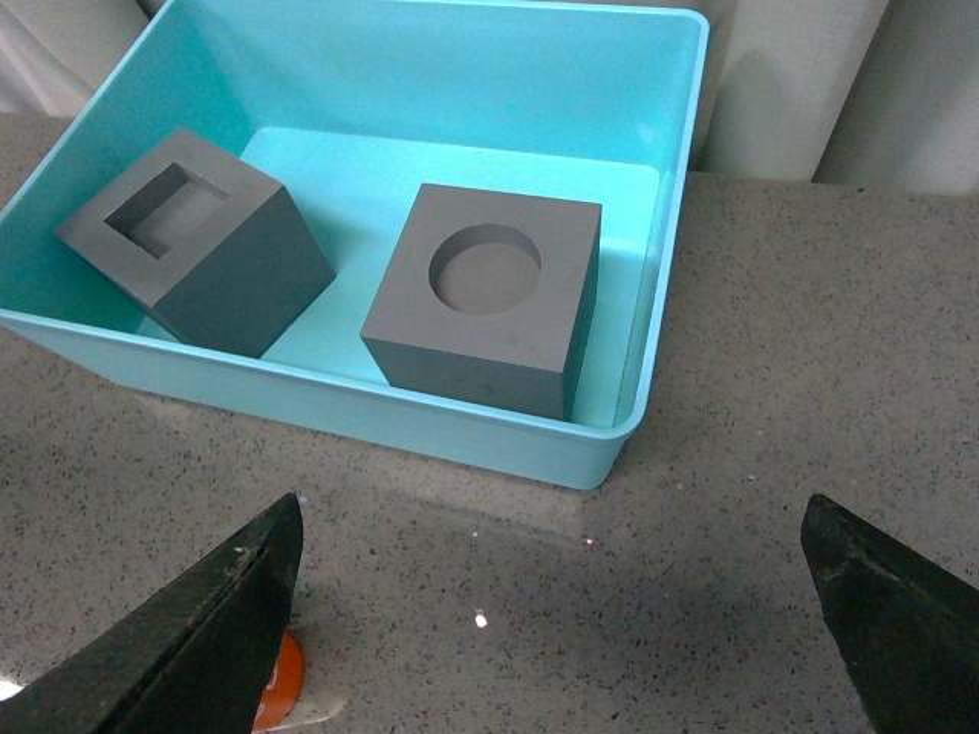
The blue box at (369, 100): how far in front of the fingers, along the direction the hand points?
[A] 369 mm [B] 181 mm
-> [A]
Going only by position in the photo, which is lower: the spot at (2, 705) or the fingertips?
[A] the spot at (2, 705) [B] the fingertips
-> [A]
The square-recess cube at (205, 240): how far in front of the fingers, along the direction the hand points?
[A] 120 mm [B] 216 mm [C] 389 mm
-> [B]
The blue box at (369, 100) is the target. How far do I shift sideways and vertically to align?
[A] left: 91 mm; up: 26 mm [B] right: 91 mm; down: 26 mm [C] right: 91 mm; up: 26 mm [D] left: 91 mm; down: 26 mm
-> [A]
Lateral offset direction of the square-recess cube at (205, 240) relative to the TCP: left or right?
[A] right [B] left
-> [B]
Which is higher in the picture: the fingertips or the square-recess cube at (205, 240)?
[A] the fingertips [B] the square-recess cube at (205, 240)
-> [B]
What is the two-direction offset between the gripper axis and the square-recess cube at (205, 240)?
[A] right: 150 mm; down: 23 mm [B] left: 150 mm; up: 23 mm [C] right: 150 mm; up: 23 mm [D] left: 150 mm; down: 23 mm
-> [D]
